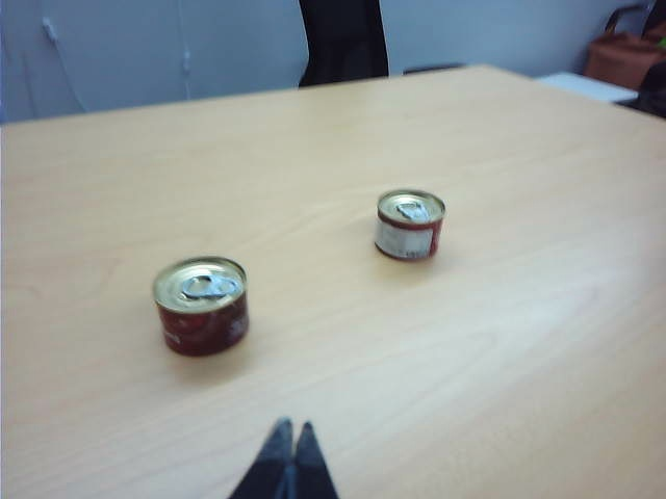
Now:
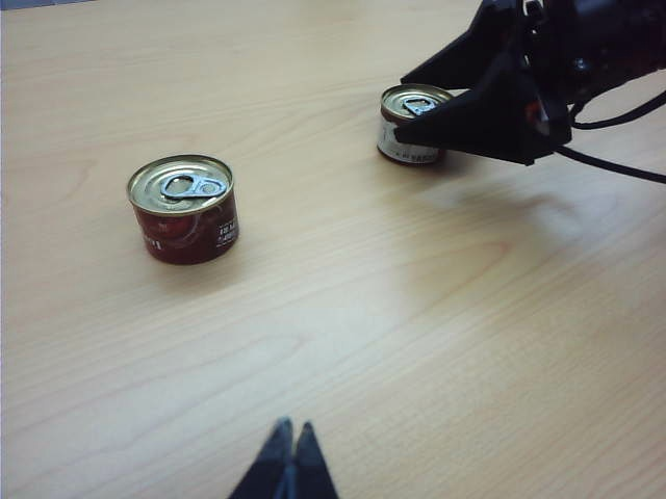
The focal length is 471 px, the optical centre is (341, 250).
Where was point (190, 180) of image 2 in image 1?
[208, 279]
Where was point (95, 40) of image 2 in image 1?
[122, 148]
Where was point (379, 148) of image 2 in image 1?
[376, 244]
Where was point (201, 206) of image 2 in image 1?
[217, 303]
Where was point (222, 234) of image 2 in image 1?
[234, 327]
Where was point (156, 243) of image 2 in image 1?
[175, 338]
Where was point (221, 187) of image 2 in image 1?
[234, 286]
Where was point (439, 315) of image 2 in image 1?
[433, 404]
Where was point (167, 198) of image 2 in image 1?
[187, 296]
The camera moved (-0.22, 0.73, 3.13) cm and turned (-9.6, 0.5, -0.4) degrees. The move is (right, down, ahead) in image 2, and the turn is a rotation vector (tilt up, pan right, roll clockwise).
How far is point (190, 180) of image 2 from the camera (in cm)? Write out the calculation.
In image 1: (208, 279)
Lens distortion: small
Without the rotation = (208, 279) rotated by (9.6, -0.5, 0.4) degrees = (203, 199)
Parallax in y = 199 - 180 = 19 px
Pixels from centre = 199 - 250 = -51 px
Depth = (focal length * move down - pixels from centre * move ahead) / parallax = (471 * 0.73 - (-51) * 3.13) / 19 = (343.83 - (-159.63)) / 19 = 503.46 / 19 = 26.5 cm
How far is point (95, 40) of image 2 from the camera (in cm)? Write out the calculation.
In image 1: (122, 148)
Lens distortion: small
Without the rotation = (122, 148) rotated by (9.6, -0.5, 0.4) degrees = (106, 59)
Parallax in y = 59 - 40 = 19 px
Pixels from centre = 59 - 250 = -191 px
Depth = (focal length * move down - pixels from centre * move ahead) / parallax = (471 * 0.73 - (-191) * 3.13) / 19 = (343.83 - (-597.83)) / 19 = 941.66 / 19 = 49.6 cm
